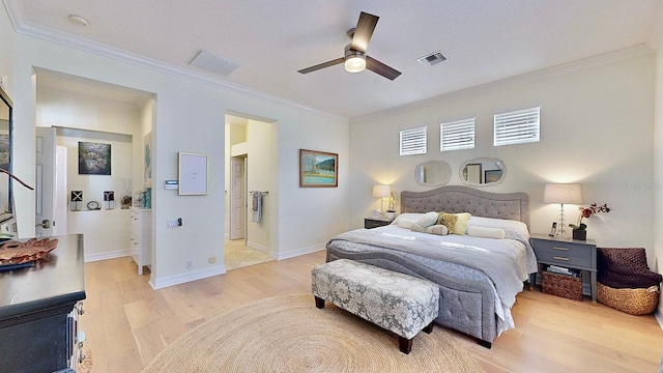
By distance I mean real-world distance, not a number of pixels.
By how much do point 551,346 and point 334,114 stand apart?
16.2ft

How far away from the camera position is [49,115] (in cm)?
433

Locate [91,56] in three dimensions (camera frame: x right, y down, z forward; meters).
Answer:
(-2.71, -1.47, 3.04)

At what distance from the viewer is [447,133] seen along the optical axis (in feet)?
15.4

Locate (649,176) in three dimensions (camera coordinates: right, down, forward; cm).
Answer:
(362, -11, 307)

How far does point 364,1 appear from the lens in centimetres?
229

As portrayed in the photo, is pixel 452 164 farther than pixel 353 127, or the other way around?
pixel 353 127

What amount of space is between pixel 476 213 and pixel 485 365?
2590 millimetres

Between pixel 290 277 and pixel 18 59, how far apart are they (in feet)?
12.5

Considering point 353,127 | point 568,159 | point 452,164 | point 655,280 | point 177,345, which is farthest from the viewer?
point 353,127

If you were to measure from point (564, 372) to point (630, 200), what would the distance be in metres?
2.48

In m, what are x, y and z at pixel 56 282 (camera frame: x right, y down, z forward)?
(-0.92, 0.32, 0.90)

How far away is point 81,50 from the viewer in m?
2.97

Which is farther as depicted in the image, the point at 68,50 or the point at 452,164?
the point at 452,164

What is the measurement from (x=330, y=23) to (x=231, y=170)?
489 cm

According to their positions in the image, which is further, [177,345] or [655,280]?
[655,280]

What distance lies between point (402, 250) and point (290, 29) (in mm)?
2553

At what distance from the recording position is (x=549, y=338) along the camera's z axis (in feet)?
7.90

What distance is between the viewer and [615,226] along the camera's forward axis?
3.25m

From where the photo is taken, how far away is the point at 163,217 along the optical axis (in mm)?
3574

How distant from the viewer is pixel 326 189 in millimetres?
5770

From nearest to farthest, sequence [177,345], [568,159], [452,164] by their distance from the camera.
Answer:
[177,345], [568,159], [452,164]

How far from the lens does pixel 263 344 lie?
2297mm
